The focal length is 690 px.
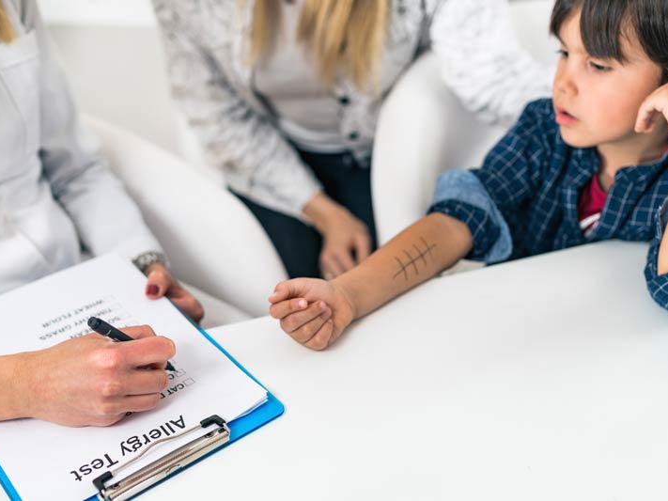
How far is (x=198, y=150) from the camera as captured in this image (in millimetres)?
1442

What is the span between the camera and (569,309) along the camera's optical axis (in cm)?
71

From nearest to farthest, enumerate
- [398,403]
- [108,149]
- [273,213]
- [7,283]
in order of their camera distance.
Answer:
[398,403]
[7,283]
[108,149]
[273,213]

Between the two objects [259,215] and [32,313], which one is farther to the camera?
[259,215]

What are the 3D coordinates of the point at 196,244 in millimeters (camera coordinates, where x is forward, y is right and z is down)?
(959, -191, -8)

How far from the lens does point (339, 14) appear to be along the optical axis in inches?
40.9

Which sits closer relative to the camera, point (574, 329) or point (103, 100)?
point (574, 329)

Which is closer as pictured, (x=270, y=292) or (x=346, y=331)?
(x=346, y=331)

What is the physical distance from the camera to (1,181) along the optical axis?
830 millimetres

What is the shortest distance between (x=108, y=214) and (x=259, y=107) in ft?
1.51

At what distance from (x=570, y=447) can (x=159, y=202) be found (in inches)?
25.4

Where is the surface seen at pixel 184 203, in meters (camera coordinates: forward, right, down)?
(0.96, -0.21, -0.07)

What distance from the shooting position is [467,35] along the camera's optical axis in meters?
1.05

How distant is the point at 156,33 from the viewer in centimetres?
223

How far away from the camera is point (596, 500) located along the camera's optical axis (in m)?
0.52

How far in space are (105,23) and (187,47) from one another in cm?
124

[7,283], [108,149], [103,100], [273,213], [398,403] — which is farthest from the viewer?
[103,100]

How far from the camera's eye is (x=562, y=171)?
92 cm

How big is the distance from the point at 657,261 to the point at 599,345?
0.46ft

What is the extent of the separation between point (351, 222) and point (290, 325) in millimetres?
647

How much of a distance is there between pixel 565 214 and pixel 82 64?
175 cm

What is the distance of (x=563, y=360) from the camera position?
0.65 meters

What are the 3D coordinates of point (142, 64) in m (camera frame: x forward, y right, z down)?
(2.19, -0.61, -0.59)
